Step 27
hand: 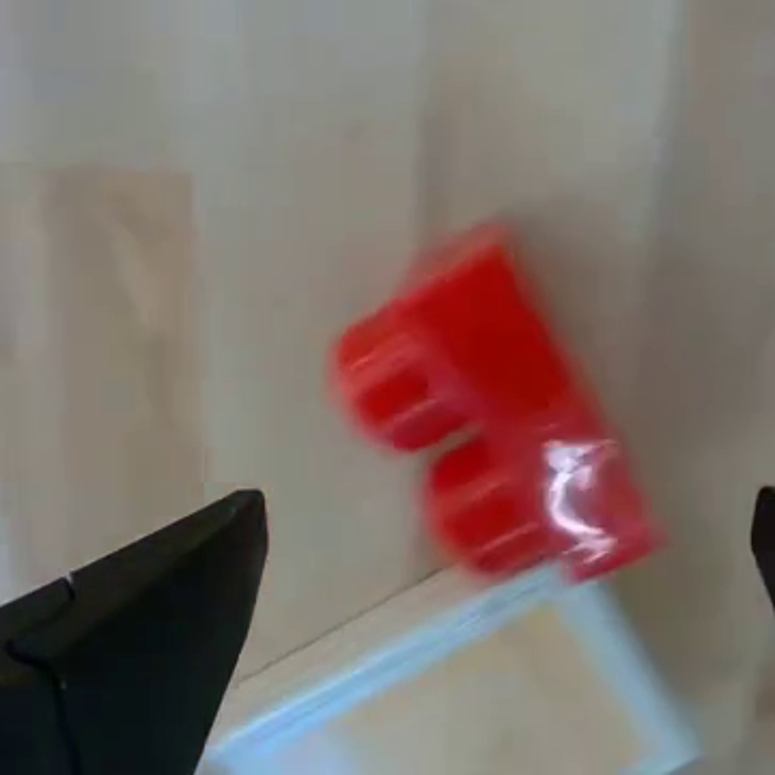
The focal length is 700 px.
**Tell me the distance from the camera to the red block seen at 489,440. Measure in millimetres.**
121

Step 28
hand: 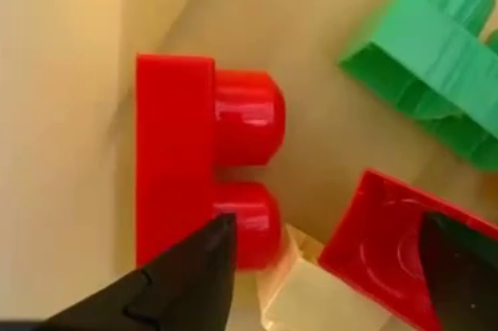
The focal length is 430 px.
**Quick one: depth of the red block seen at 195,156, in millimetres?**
110

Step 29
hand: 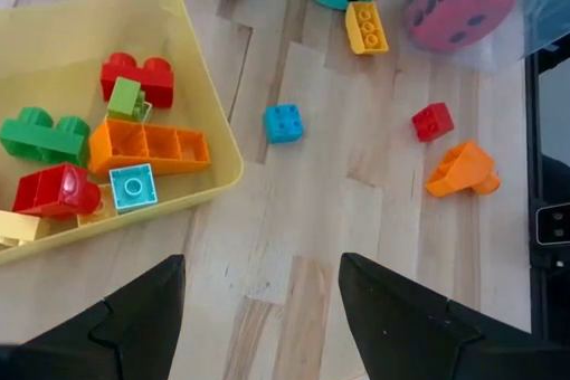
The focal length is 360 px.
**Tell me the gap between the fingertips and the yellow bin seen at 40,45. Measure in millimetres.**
331

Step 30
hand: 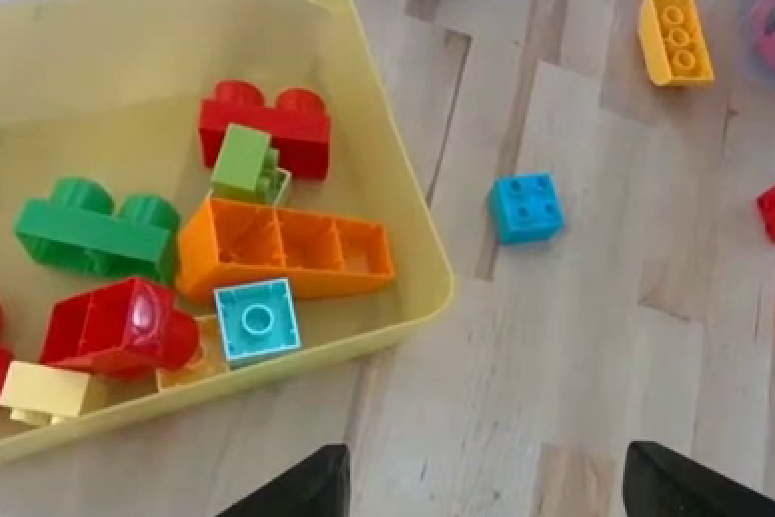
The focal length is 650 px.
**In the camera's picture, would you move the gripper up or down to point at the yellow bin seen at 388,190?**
up

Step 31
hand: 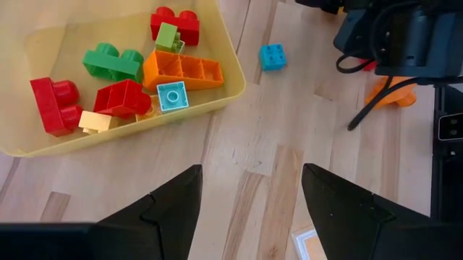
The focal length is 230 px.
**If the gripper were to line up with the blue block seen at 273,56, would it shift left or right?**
right

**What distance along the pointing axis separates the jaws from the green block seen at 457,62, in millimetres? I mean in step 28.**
19

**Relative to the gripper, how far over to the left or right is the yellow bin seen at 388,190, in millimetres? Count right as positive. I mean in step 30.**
-35

